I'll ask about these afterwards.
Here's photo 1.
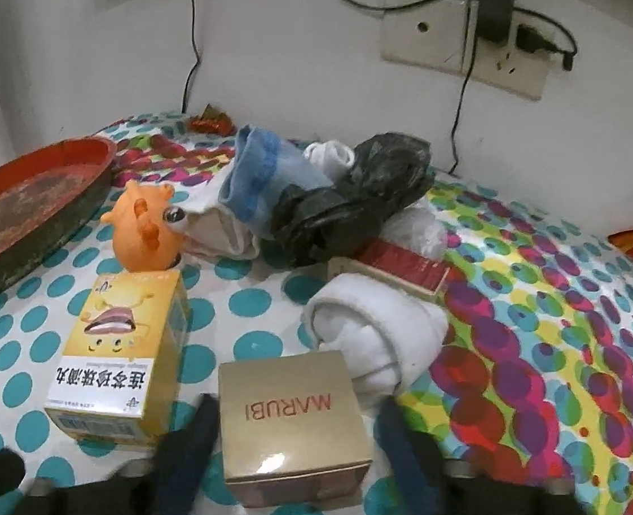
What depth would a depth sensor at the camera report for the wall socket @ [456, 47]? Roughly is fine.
~281mm

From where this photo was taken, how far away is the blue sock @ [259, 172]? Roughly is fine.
~178mm

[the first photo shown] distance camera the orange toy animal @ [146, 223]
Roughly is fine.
~172mm

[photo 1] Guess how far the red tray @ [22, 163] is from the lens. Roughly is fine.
~364mm

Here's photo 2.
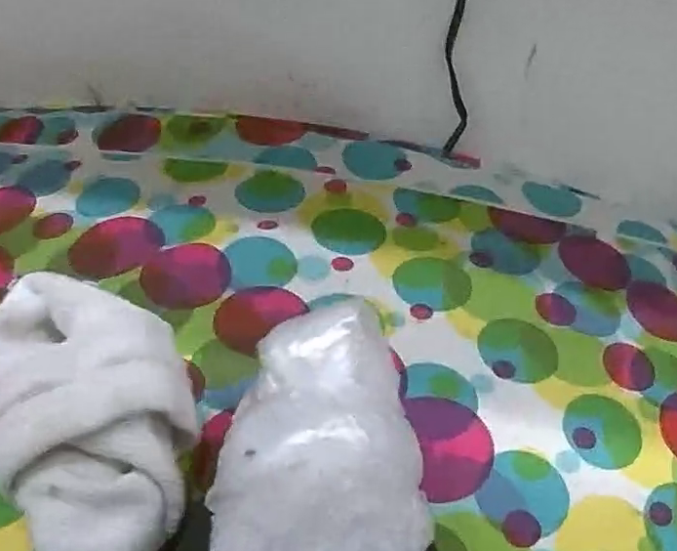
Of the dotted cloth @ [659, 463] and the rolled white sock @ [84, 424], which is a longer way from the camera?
The dotted cloth

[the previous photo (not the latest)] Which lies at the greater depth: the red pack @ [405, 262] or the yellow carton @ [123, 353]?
The red pack

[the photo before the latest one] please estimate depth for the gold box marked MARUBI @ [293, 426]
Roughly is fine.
~94mm

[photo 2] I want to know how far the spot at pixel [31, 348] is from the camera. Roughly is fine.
~114mm

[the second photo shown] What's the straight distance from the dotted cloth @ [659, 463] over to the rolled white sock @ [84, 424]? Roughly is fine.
~145mm

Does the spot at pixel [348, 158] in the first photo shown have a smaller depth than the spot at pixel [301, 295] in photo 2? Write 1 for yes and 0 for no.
0

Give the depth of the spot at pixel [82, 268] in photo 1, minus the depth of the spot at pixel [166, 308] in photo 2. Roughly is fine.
44mm

